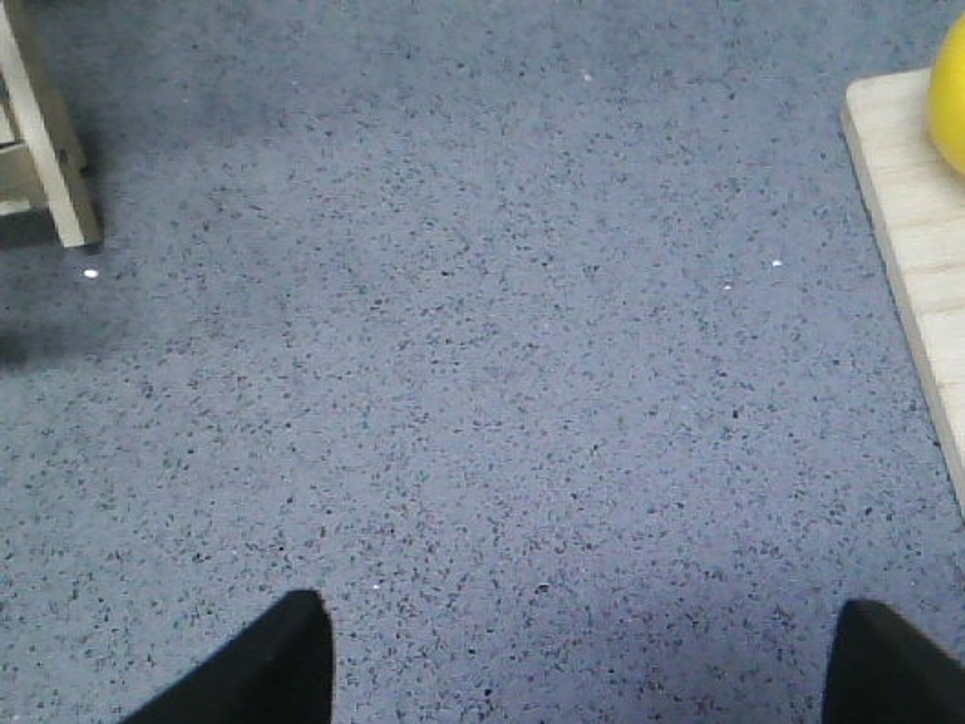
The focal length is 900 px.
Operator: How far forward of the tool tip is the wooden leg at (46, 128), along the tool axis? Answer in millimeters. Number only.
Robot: 312
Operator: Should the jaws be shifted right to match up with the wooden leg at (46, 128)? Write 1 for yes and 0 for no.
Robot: 0
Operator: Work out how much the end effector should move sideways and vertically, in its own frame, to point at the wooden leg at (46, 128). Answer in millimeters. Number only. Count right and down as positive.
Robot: (-227, -45)
